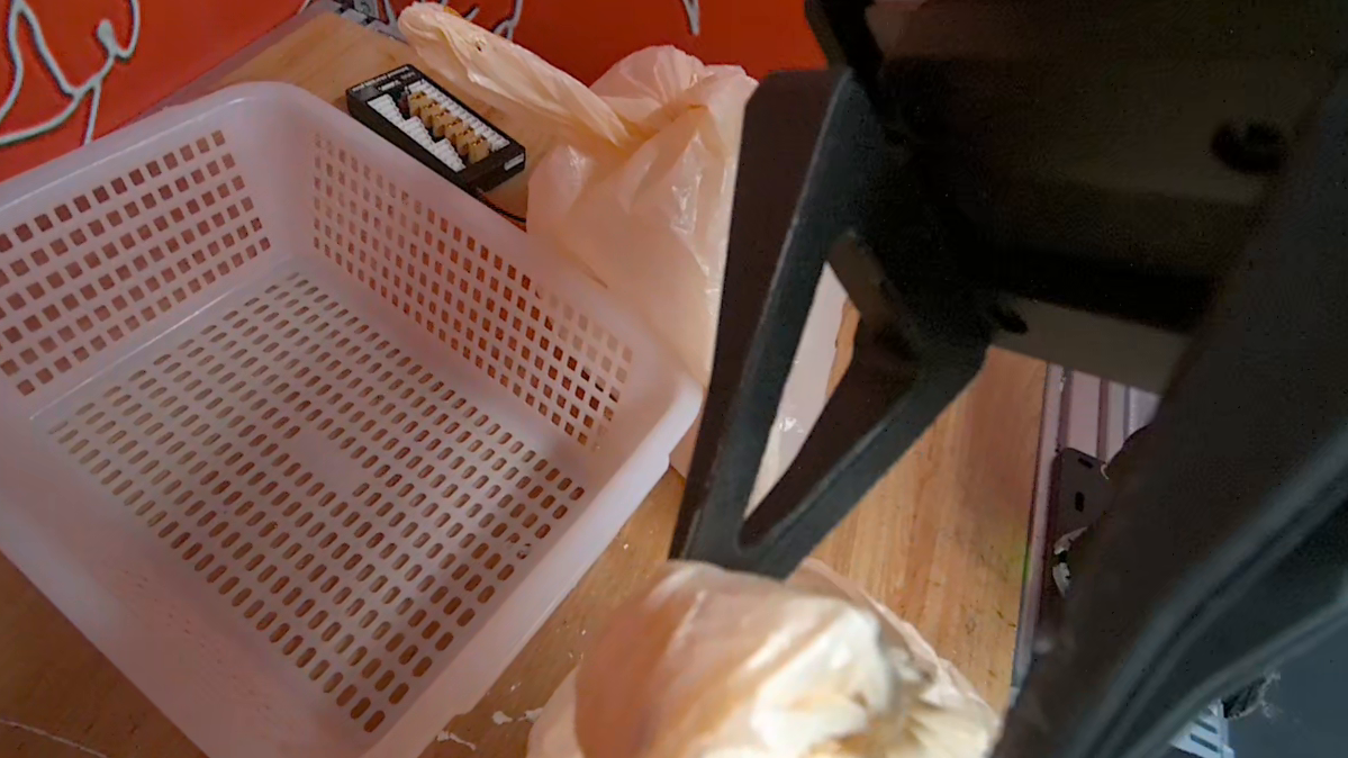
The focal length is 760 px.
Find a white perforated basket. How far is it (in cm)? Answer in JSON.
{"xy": [285, 407], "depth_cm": 45.8}
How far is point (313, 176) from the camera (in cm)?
48.4
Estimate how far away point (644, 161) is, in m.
0.38
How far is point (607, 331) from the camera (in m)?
0.42
